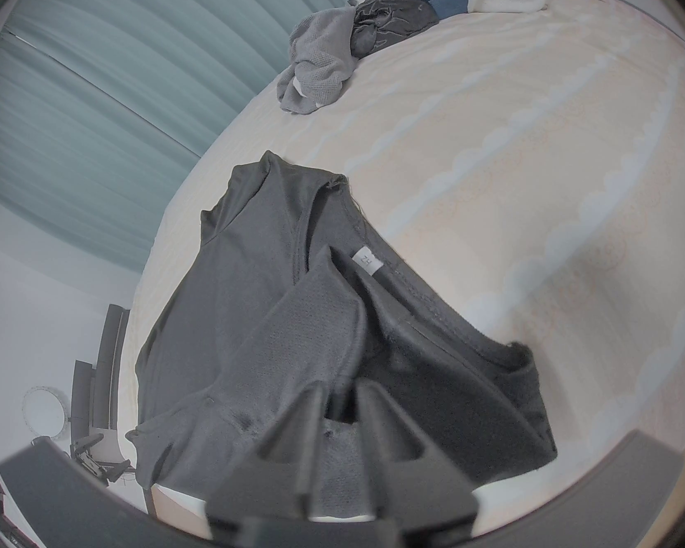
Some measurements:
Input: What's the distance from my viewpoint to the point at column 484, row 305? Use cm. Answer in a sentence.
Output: In camera coordinates, the point at column 484, row 305 has a depth of 9.0 cm.
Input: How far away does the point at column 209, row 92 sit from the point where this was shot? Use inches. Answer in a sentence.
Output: Relative to the camera, the point at column 209, row 92 sits at a depth of 37.2 in.
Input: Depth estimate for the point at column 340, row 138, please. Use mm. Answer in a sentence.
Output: The estimated depth of the point at column 340, row 138 from the camera is 206 mm.
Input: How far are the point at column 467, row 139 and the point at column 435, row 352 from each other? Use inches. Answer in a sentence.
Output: From the point at column 467, row 139 to the point at column 435, row 352 it is 5.5 in.
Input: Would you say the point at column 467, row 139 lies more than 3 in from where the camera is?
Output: Yep.
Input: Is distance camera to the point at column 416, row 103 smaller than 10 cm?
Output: Nope.
